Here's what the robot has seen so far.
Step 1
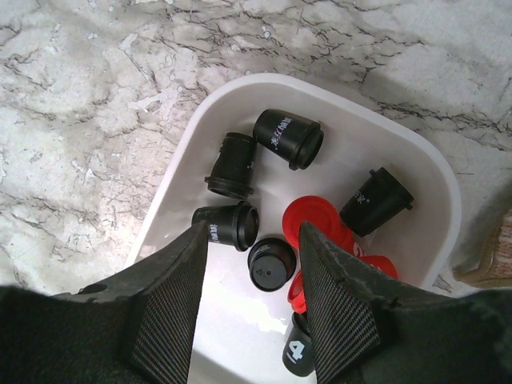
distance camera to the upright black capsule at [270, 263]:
20cm
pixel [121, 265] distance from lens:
27cm
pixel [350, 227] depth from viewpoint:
22cm
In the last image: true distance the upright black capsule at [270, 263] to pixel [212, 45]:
17cm
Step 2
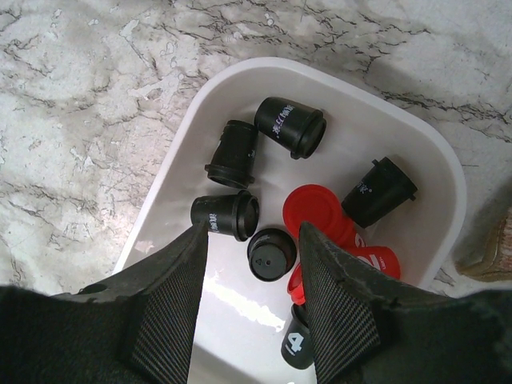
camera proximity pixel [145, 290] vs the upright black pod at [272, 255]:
pixel [145, 290]
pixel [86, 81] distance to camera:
26cm
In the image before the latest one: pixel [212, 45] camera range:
25cm
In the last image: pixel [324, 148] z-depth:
23cm
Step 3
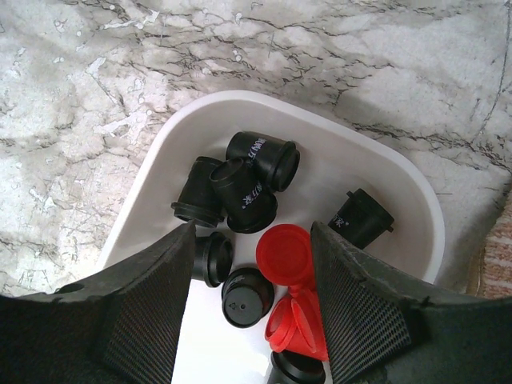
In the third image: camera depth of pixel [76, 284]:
8cm
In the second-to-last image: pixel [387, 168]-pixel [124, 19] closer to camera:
pixel [387, 168]
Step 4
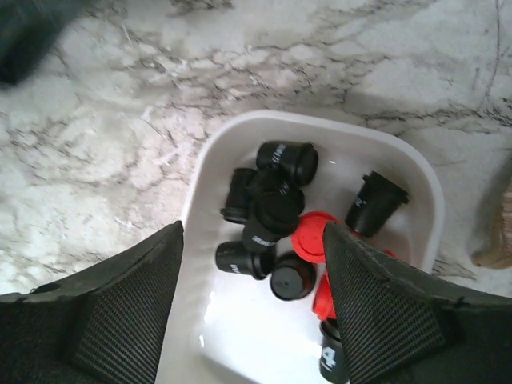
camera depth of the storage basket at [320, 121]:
20cm
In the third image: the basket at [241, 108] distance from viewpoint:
18cm
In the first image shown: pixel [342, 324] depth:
8cm
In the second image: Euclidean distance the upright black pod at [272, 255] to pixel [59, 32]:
26cm
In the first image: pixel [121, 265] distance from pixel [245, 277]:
11cm
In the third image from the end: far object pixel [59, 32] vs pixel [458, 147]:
pixel [59, 32]
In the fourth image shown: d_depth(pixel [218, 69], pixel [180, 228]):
15cm
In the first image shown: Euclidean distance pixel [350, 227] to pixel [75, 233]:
23cm
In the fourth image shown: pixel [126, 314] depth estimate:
8cm
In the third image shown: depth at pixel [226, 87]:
24cm
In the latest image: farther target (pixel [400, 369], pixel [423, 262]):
pixel [423, 262]
